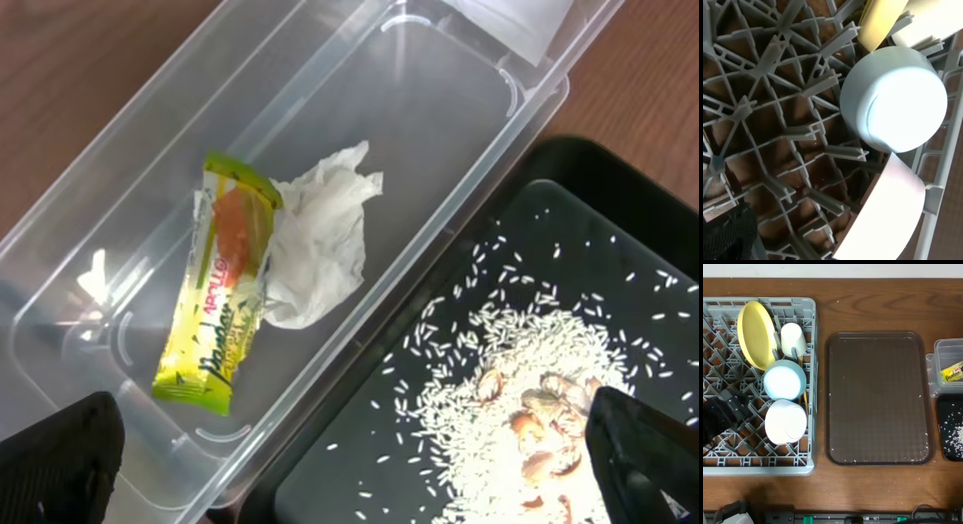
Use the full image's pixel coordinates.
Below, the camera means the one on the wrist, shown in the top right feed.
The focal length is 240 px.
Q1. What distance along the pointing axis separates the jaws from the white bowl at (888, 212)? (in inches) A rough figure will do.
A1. ~3 inches

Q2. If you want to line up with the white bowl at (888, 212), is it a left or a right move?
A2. right

